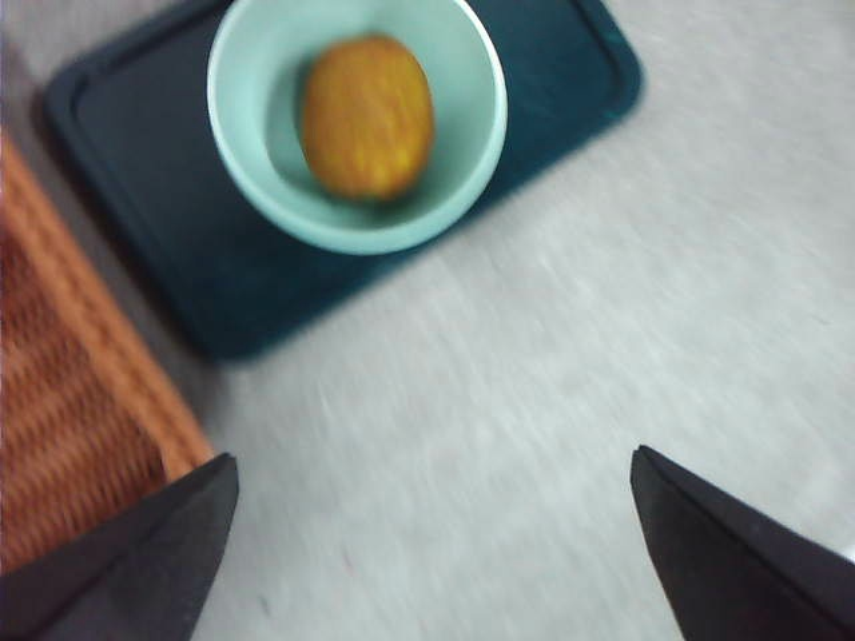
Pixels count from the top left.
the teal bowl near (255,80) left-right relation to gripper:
left
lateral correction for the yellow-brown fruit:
left
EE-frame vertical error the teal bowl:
up 76mm
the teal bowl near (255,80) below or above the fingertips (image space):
above
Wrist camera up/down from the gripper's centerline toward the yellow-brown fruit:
up
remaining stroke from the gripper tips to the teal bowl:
183mm
